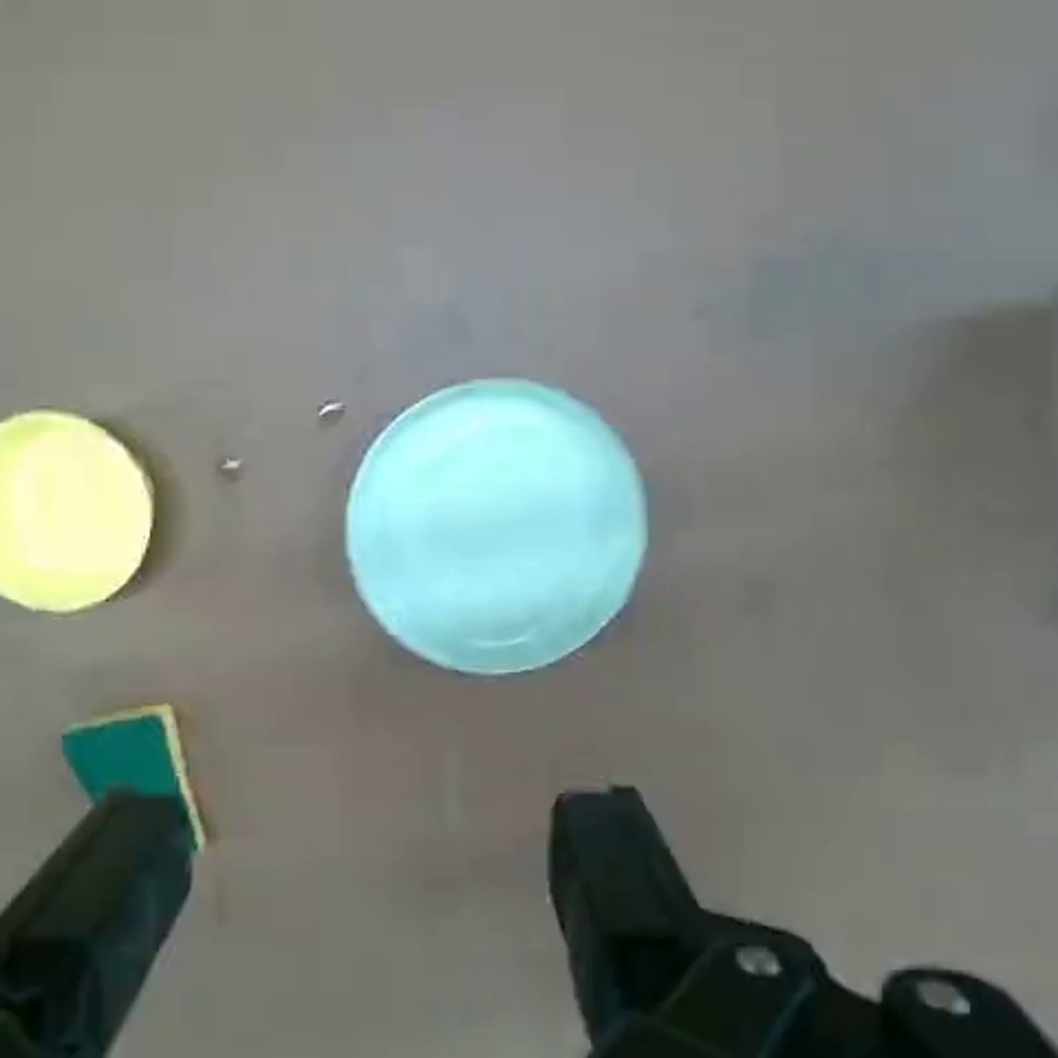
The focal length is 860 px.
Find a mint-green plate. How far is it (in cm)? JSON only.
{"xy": [494, 516], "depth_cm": 54.2}
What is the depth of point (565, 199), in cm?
51.4
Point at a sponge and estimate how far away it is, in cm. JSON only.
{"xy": [122, 750], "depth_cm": 55.8}
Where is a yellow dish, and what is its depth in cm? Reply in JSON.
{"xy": [54, 497], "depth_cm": 53.7}
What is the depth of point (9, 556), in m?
0.530
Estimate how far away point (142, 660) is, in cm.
56.3
